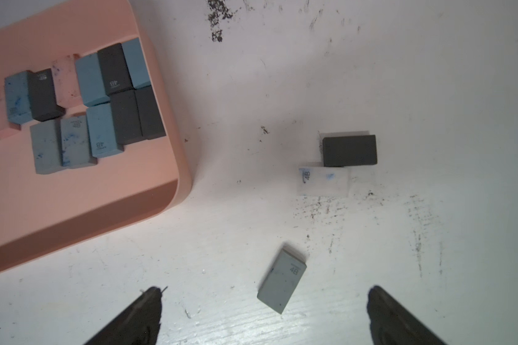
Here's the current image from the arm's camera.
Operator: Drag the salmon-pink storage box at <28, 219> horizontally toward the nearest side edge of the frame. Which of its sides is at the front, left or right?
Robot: left
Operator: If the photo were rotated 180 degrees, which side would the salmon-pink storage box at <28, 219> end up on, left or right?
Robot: right
